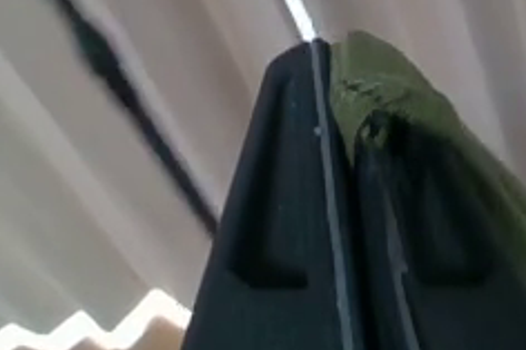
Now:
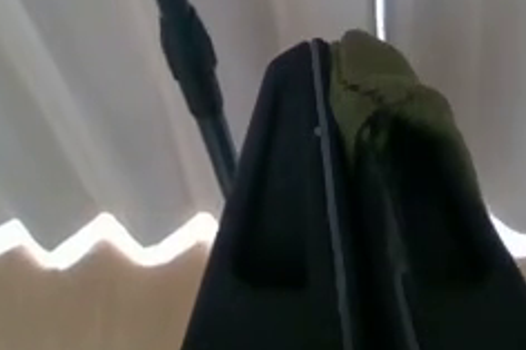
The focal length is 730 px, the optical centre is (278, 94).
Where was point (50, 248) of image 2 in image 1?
[110, 329]
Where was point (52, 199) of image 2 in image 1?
[105, 283]
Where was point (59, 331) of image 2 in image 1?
out of view
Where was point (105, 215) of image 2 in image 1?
[155, 291]
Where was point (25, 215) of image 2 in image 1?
[85, 303]
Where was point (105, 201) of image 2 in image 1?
[151, 277]
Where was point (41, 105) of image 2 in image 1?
[72, 190]
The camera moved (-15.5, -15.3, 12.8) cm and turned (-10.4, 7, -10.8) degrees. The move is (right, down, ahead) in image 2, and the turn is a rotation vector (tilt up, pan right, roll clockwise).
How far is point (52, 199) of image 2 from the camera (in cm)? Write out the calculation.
In image 1: (105, 283)
Lens distortion: small
With the camera's turn undone = (105, 283) rotated by (10.4, -7, 10.8) degrees = (-7, 107)
Parallax in y = 107 - 199 = -92 px
Pixels from centre = 107 - 94 = 13 px
Depth = (focal length · move down - pixels from centre · move ahead) / parallax = (730 · (-15.3) - 13 · 12.8) / (-92) = (-11169 - 166.4) / (-92) = -11335.4 / (-92) = 123.2 cm
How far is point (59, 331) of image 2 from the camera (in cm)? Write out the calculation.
In image 1: out of view, so can't triangulate
Depth by eye ≈ 124.7 cm
